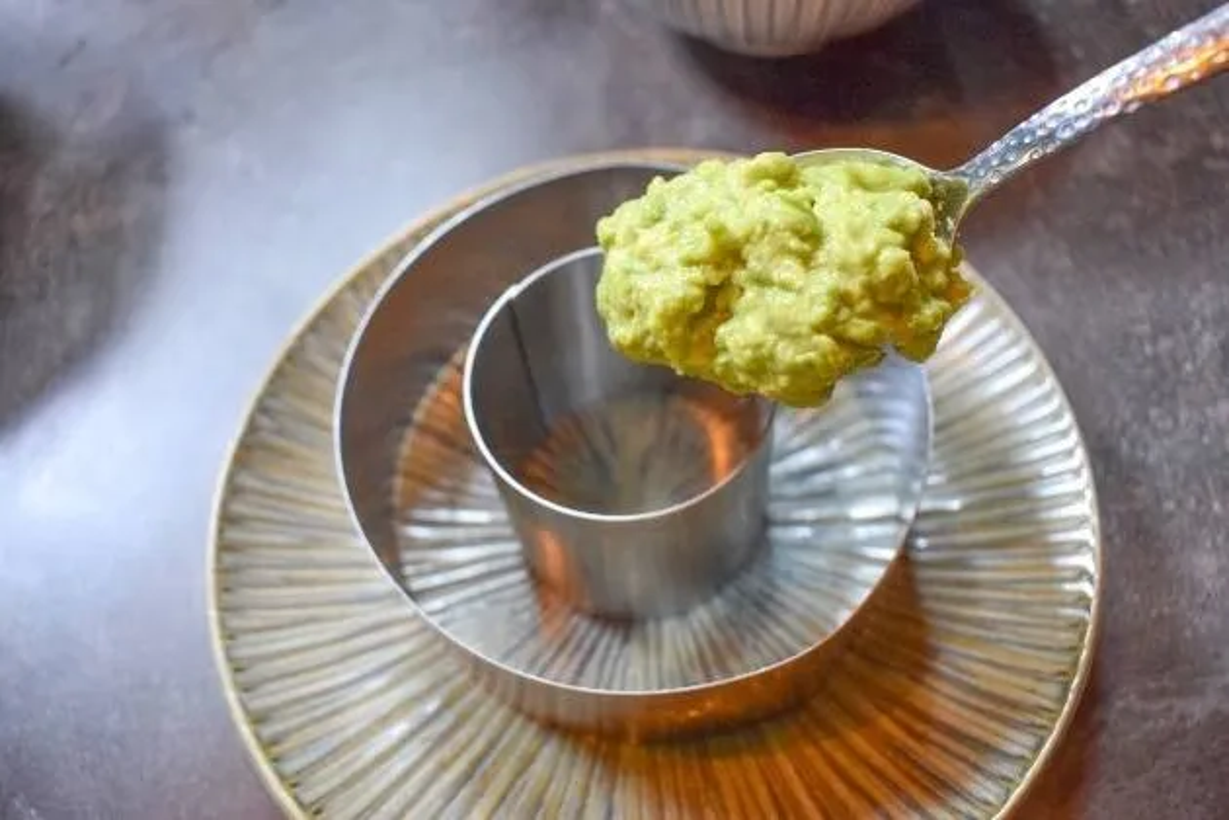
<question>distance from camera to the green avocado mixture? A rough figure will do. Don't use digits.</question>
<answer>Four hundred sixteen millimetres</answer>
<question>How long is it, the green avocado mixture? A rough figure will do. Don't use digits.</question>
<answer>Sixty-eight millimetres</answer>
